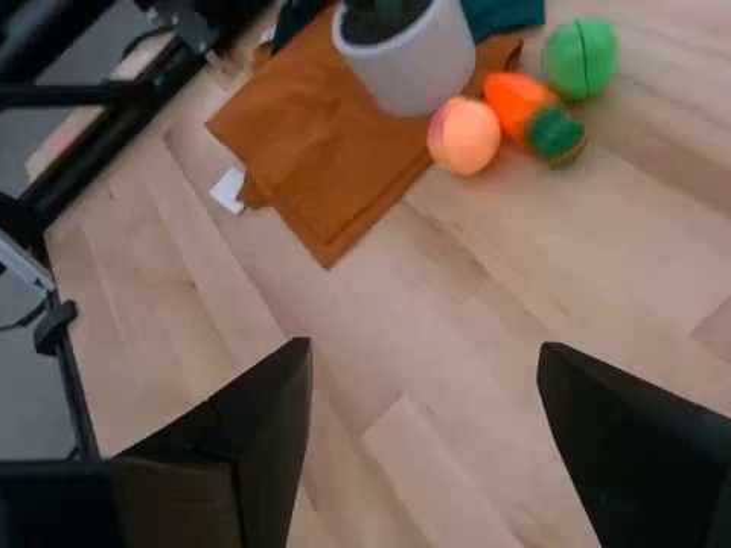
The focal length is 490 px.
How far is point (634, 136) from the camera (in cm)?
31.8
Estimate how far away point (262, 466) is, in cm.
7.0
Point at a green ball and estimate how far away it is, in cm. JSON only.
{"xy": [582, 44], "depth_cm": 31.0}
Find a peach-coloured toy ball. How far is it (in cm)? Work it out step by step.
Pixel: (463, 130)
Endpoints: (452, 172), (475, 101)
Span in pixels = √((475 - 452)² + (172 - 101)²) = 75 px
Physical span ≈ 5.0 cm
Depth = focal length · physical span / span in pixels = 490 · 5.0 / 75 = 32.7 cm
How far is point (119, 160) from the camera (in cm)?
60.2
